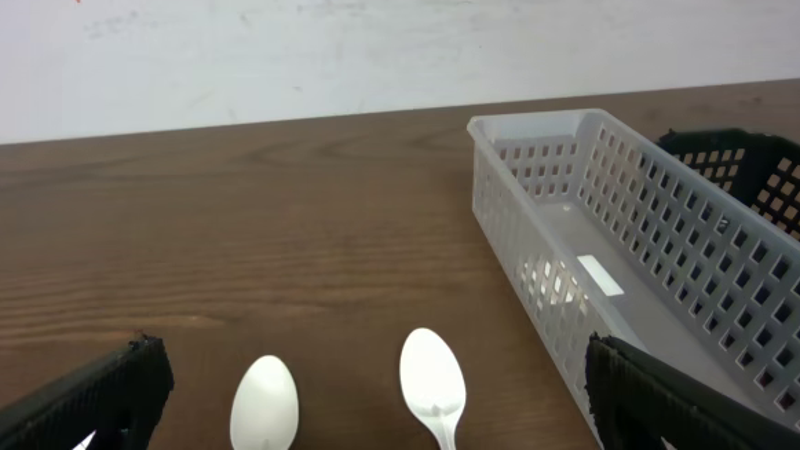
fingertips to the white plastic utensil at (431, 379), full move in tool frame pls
3.6cm right; 13.7cm down; 12.0cm forward
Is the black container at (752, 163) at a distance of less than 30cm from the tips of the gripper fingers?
no
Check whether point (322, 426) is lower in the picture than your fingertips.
yes
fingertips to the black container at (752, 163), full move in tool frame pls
31.5cm right; 6.0cm down; 27.4cm forward
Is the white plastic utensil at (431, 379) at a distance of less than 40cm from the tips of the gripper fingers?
yes
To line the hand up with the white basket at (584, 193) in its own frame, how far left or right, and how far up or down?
19.6cm right; 10.1cm down
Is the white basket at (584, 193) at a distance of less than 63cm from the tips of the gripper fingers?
yes
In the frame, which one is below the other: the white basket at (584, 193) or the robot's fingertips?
the robot's fingertips
